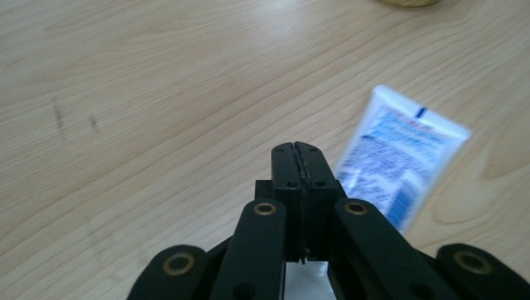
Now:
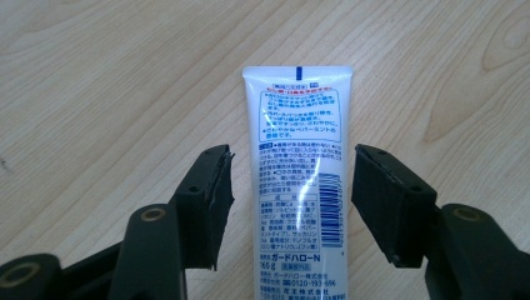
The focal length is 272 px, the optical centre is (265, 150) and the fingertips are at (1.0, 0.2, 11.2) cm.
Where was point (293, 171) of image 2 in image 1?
[379, 165]
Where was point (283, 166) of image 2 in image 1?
[373, 157]
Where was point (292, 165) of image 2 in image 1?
[381, 161]
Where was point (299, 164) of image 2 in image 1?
[387, 164]
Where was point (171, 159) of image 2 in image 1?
[244, 148]
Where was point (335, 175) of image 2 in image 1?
[415, 187]
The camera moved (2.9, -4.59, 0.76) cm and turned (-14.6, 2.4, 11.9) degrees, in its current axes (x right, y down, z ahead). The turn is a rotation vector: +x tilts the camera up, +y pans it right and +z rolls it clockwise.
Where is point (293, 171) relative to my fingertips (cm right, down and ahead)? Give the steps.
In image 1: (379, 165)
Lens distortion: small
Without the rotation = (379, 165) rotated by (14.6, -2.4, -11.9) degrees = (362, 72)
Parallax in y = 72 - 171 = -99 px
Pixels from centre = 72 - 150 = -78 px
Depth = (focal length · move down - pixels from centre · move ahead) / parallax = (272 · (-4.59) - (-78) · 0.76) / (-99) = (-1248.48 - (-59.28)) / (-99) = -1189.2 / (-99) = 12.0 cm
Right of the camera = (x - centre x) · depth / focal length = (293 - 265) · 12.0 / 272 = 1.2 cm
Down from the camera = (y - centre y) · depth / focal length = (171 - 150) · 12.0 / 272 = 0.9 cm
From the fingertips = (right, down, depth) - fingertips = (1.2, 0.9, 12.0) - (1.0, 0.2, 11.2) = (0.2, 0.7, 0.8) cm
Would the fingertips close on that exact spot? maybe
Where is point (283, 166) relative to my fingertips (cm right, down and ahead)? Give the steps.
In image 1: (373, 157)
Lens distortion: small
Without the rotation = (373, 157) rotated by (14.6, -2.4, -11.9) degrees = (356, 65)
Parallax in y = 65 - 166 = -101 px
Pixels from centre = 65 - 150 = -85 px
Depth = (focal length · move down - pixels from centre · move ahead) / parallax = (272 · (-4.59) - (-85) · 0.76) / (-101) = (-1248.48 - (-64.6)) / (-101) = -1183.88 / (-101) = 11.7 cm
Right of the camera = (x - centre x) · depth / focal length = (283 - 265) · 11.7 / 272 = 0.8 cm
Down from the camera = (y - centre y) · depth / focal length = (166 - 150) · 11.7 / 272 = 0.7 cm
From the fingertips = (right, down, depth) - fingertips = (0.8, 0.7, 11.7) - (1.0, 0.2, 11.2) = (-0.2, 0.5, 0.5) cm
Would the fingertips close on that exact spot? yes
